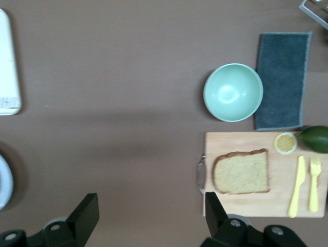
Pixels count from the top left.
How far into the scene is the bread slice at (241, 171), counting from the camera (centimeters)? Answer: 52.4
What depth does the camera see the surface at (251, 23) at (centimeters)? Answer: 48.0
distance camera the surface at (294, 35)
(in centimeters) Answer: 47.7
